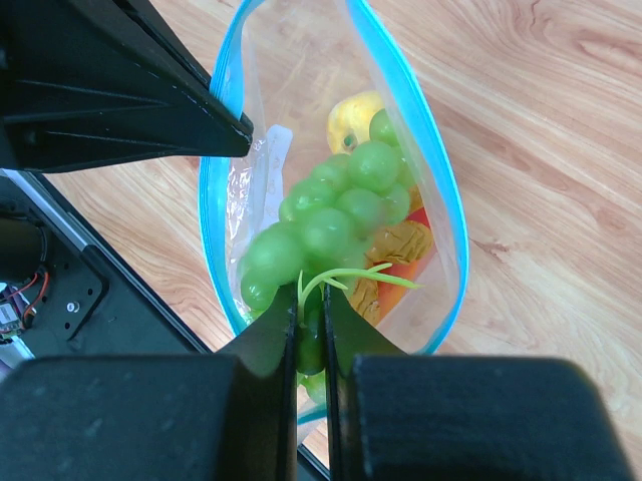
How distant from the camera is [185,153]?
15.0 centimetres

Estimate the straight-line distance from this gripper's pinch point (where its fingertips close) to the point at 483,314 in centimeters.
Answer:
16.9

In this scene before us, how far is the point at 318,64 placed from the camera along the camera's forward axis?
0.328 m

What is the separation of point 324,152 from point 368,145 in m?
0.154

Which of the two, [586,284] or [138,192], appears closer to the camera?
[586,284]

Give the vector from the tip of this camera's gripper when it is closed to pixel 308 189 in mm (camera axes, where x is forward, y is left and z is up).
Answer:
(10, 2, 40)

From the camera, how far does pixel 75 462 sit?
29mm

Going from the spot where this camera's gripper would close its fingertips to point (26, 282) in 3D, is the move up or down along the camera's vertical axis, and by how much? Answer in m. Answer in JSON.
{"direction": "down", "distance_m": 0.023}

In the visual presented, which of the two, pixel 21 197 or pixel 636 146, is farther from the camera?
pixel 21 197

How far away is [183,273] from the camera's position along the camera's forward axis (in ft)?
1.127

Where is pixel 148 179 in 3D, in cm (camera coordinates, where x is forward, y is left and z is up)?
(36.7, 15.9, 5.6)

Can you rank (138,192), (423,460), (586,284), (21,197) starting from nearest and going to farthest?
(423,460)
(586,284)
(138,192)
(21,197)

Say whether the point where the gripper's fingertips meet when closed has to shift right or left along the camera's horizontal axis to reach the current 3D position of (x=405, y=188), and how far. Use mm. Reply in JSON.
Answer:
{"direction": "right", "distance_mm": 41}

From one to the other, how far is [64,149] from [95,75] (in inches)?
1.23

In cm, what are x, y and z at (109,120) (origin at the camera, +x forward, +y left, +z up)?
(12.9, 6.9, 4.0)

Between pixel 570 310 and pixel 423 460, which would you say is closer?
pixel 423 460

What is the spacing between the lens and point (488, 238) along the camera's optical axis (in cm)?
27.2

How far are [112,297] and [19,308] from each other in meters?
0.111

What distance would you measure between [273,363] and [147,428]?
0.045 m

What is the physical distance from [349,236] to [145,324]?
0.892 feet

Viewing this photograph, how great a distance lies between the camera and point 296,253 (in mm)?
139

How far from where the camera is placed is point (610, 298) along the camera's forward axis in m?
0.246

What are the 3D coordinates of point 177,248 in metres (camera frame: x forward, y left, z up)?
(0.348, 0.125, -0.008)

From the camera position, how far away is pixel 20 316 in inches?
15.06

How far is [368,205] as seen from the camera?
15.3 cm

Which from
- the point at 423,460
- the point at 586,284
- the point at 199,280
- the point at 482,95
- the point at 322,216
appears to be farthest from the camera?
the point at 199,280

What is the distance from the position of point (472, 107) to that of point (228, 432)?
0.304 metres
